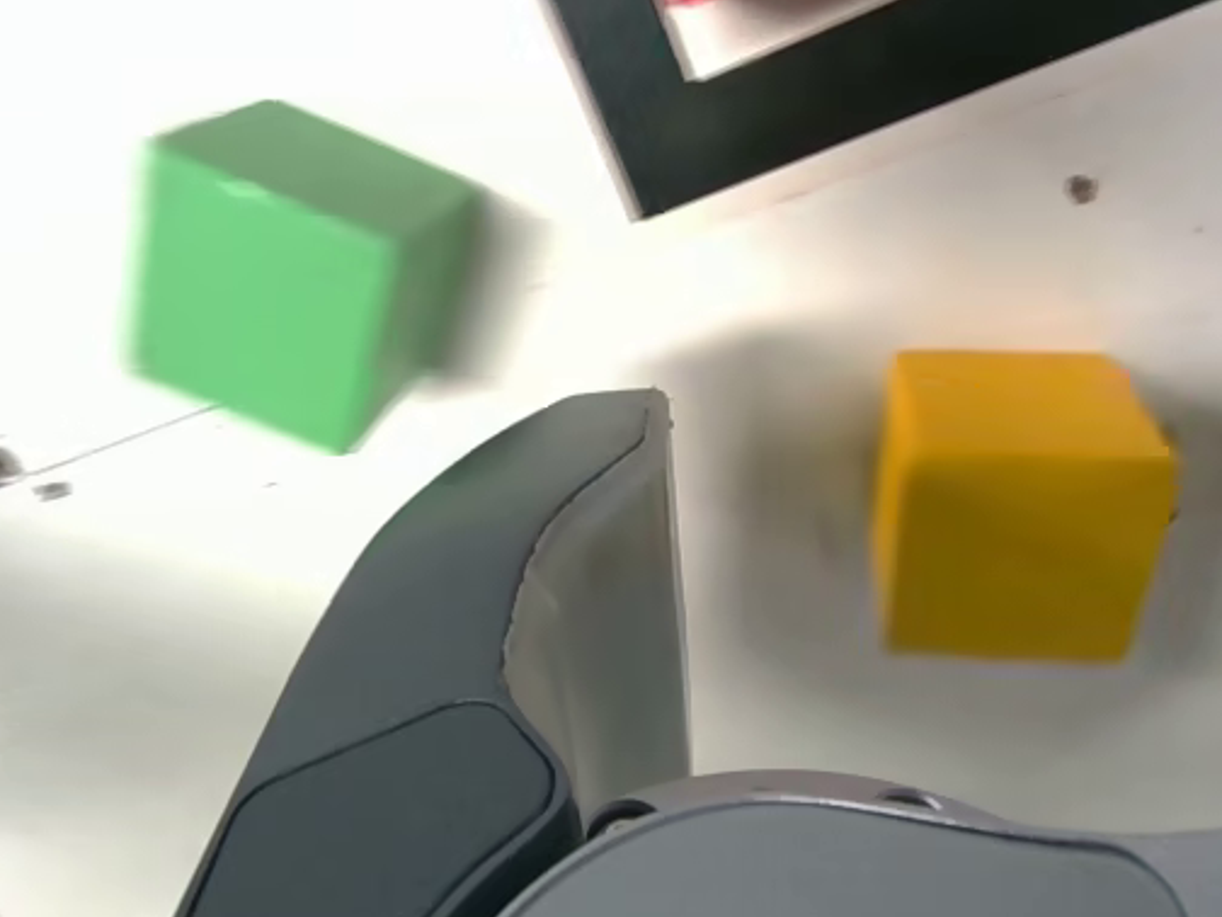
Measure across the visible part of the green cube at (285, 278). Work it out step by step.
True size ≈ 5.3 cm
Endpoints: (233, 410), (346, 128)
Size in pixels = sqrt((346 - 233)^2 + (410 - 128)^2) = 304 px
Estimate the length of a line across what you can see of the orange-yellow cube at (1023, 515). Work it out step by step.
True size ≈ 5.4 cm
Endpoints: (1019, 661), (1028, 353)
Size in pixels = sqrt((1028 - 1019)^2 + (661 - 353)^2) = 308 px
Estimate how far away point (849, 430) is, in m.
0.186
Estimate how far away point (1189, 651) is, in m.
0.202
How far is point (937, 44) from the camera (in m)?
0.149
